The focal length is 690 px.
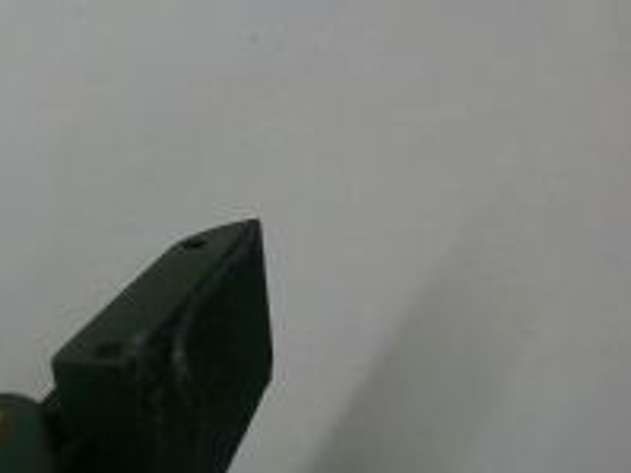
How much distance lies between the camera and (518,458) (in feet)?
0.46

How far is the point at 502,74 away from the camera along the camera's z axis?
0.20 m

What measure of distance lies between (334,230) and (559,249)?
57mm

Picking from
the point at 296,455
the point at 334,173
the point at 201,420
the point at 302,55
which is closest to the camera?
the point at 201,420

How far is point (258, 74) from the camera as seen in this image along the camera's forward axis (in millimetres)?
197

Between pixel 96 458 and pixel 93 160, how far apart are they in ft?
0.39

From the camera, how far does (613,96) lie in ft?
0.64

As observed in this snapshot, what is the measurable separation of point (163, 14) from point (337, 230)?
0.09m

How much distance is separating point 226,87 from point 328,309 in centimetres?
7.2

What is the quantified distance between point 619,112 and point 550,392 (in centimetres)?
9.3

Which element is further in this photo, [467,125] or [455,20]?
[455,20]

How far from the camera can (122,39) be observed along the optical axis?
20.3cm

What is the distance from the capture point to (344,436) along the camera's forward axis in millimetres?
145

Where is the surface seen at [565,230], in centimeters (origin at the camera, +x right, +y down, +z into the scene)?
(6.5, -0.2, 17.1)

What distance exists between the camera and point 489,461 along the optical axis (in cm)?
14.1

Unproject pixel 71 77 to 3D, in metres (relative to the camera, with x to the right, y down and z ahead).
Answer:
(-0.062, -0.041, 0.195)

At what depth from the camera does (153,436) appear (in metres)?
0.07

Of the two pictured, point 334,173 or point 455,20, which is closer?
point 334,173

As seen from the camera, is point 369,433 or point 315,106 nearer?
point 369,433

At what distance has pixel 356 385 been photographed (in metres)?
0.15

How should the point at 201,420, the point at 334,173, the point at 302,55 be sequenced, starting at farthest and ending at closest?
the point at 302,55
the point at 334,173
the point at 201,420

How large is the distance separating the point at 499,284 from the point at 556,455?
43 mm

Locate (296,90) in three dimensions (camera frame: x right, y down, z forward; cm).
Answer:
(-0.4, -4.0, 19.5)
